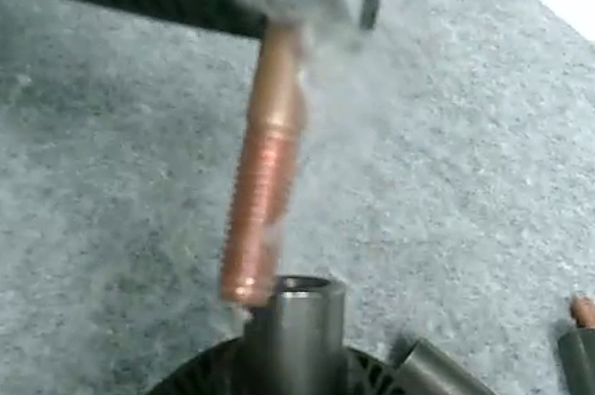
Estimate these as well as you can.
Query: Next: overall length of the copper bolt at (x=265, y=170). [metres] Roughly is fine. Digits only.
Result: 0.04
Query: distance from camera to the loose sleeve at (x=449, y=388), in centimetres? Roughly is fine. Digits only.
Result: 20
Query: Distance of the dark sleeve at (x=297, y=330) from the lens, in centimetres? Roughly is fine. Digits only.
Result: 11
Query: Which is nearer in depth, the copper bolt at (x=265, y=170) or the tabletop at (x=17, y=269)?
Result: copper bolt
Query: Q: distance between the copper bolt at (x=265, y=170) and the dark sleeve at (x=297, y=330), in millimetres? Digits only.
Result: 32
